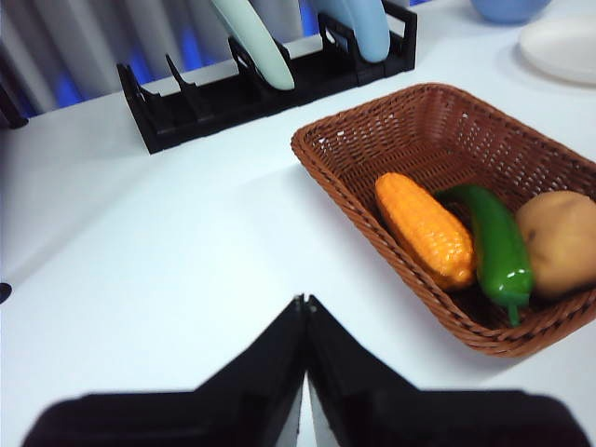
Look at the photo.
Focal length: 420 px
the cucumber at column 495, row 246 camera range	27.8 cm.
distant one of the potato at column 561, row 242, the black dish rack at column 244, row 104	The black dish rack.
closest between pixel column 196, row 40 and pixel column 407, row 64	Pixel column 407, row 64.
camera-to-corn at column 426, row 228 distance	31.6 cm.
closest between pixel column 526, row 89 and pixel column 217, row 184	Pixel column 217, row 184.
